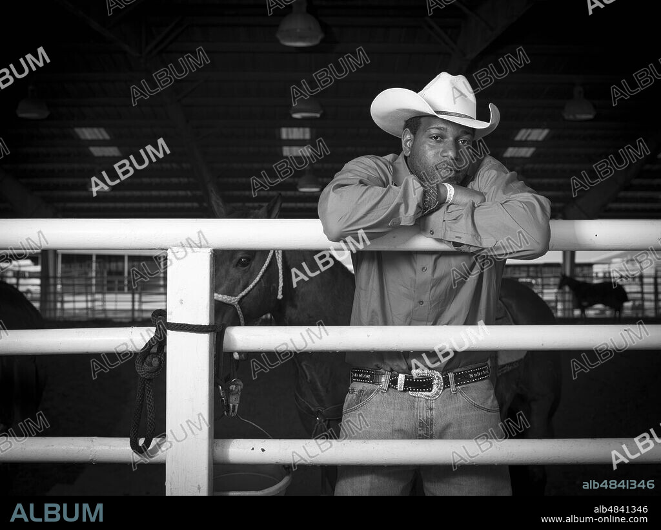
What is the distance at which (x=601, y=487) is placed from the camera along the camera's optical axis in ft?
8.77

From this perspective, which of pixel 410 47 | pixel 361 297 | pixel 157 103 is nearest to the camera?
pixel 361 297

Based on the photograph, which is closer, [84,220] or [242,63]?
[84,220]

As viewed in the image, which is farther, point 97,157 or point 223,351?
point 97,157

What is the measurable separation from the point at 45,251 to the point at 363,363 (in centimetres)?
1823

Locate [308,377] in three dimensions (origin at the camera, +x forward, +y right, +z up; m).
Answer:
(3.17, -0.12, -0.60)

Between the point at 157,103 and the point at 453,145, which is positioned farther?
the point at 157,103

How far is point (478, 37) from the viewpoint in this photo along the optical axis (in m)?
8.63

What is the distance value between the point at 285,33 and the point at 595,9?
4.51 m

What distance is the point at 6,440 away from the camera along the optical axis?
157 centimetres

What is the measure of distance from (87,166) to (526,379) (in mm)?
13794

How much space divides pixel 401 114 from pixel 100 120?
38.6 ft

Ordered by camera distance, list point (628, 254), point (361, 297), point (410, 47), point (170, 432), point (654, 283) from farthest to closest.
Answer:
point (628, 254)
point (654, 283)
point (410, 47)
point (361, 297)
point (170, 432)

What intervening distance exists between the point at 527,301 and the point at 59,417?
4953 millimetres

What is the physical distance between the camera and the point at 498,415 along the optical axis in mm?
1874

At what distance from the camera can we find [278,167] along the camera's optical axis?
49.1ft

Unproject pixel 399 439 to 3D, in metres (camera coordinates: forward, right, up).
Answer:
(1.75, 0.20, -0.52)

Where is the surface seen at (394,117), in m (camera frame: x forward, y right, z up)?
(2.20, 0.24, 0.55)

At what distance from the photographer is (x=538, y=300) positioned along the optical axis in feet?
15.7

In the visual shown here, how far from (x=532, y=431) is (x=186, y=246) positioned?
3.65 metres

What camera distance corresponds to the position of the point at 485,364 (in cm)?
191

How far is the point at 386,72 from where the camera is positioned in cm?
1041

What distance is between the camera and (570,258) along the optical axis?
1927 centimetres
